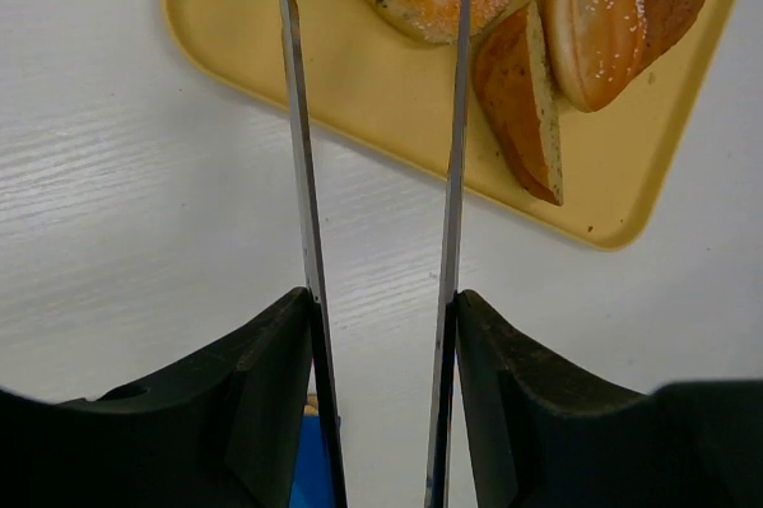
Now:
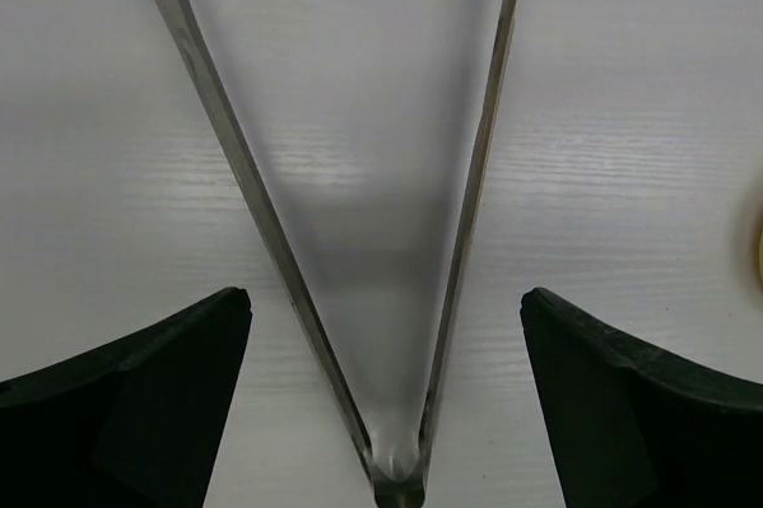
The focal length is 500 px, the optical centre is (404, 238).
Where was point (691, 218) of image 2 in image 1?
out of view
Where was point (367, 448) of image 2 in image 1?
out of view
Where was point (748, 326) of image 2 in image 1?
[198, 93]
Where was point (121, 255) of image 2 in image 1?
out of view
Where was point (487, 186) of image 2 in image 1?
out of view
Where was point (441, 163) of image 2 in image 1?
out of view
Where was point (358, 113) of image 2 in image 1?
out of view
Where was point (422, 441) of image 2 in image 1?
out of view
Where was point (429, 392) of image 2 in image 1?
out of view
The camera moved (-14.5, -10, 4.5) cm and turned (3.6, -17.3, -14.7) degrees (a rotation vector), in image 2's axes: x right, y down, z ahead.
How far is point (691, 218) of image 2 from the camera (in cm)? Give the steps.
Match in image 1: out of view, so can't triangulate
Depth by eye ≈ 19.3 cm
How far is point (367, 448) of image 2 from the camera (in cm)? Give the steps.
Match in image 1: out of view, so can't triangulate
Depth by eye ≈ 20.5 cm
